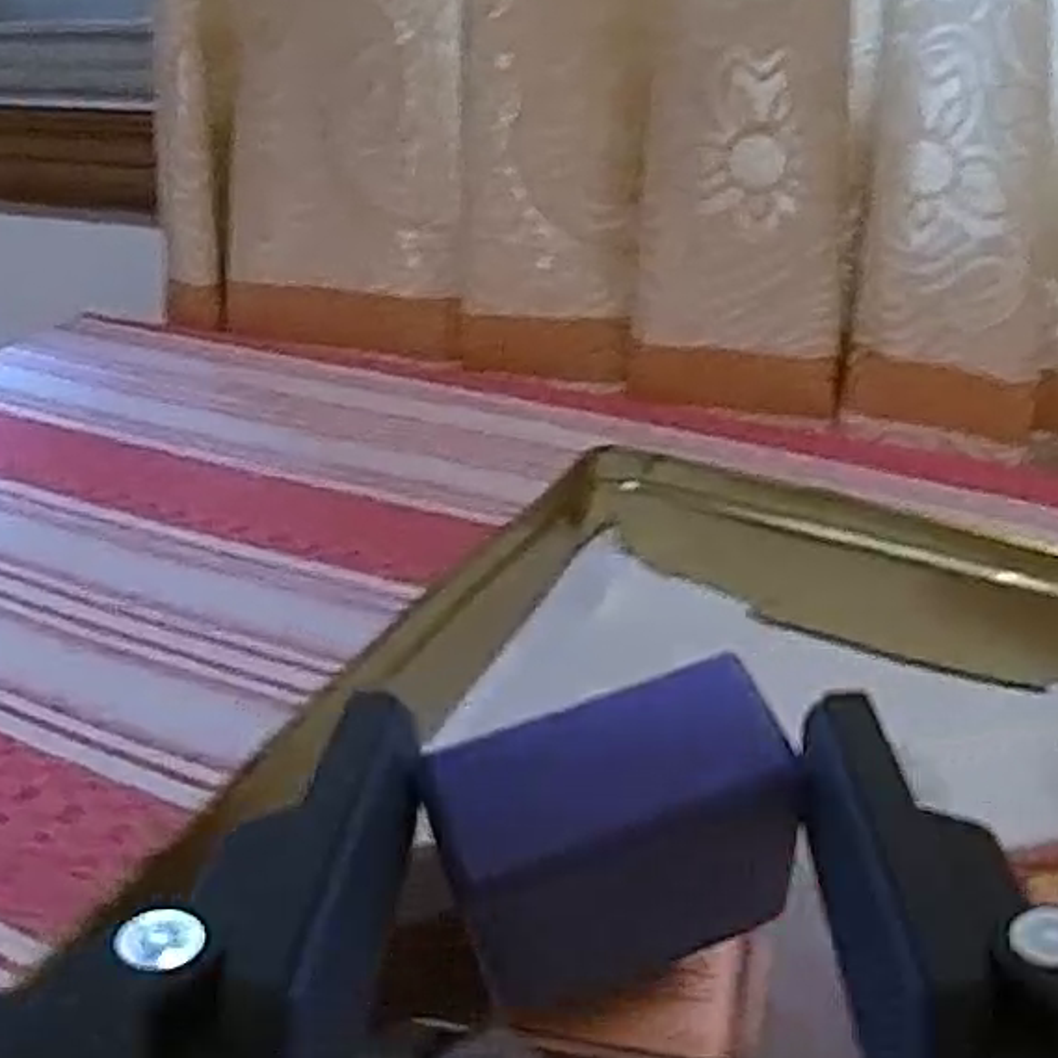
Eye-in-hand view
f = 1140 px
### Imagine someone sliding the purple block @ 621,832 over to the gold tray @ 984,605. Right or left, in the image?
A) right
B) left
A

### Is the purple block @ 621,832 slimmer than 9 cm?
A) Yes
B) No
A

### The purple block @ 621,832 stays put while the gold tray @ 984,605 is moved to it. Is that move closer to the camera or farther from the camera?
A) closer
B) farther
A

